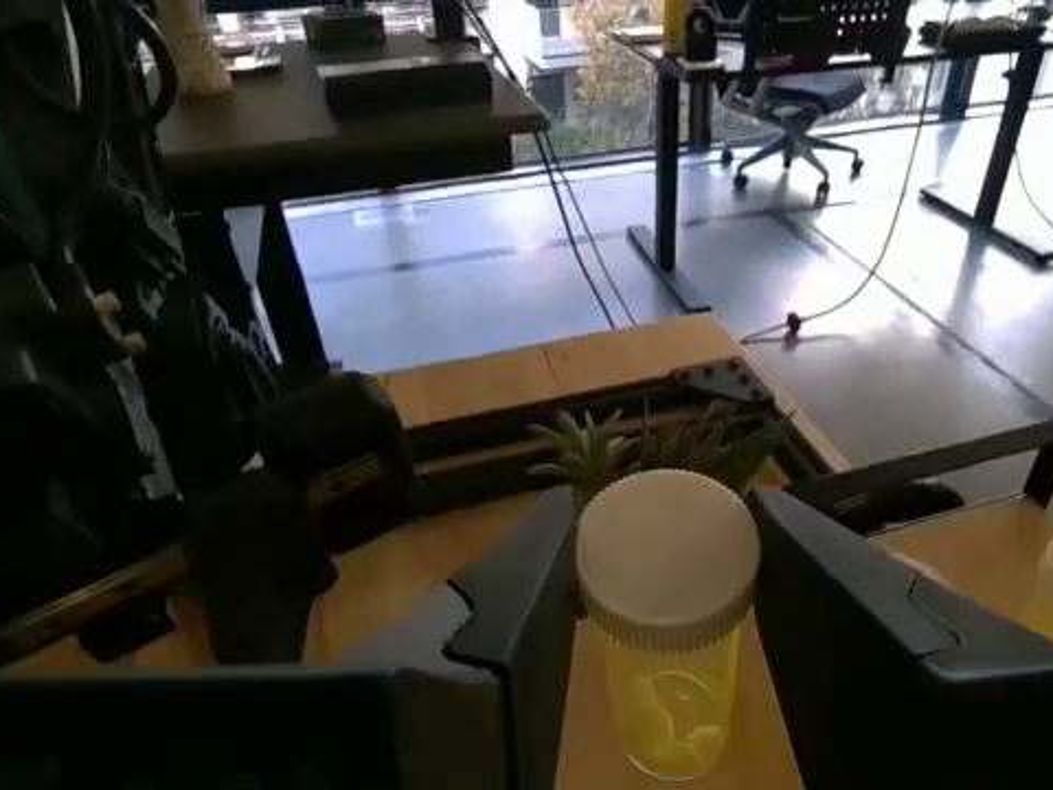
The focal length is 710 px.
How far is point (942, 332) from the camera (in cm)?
224.6
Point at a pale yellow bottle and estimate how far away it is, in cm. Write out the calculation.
Position in the image: (667, 534)
Endpoints: (597, 624), (740, 624)
Size in the image = 740 - 597 = 143 px
Real size: about 1.9 cm
Distance = focal length * real size / size in the image = 710 * 1.9 / 143 = 9.4 cm
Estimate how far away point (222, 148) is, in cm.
68.0
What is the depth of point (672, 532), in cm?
9.8
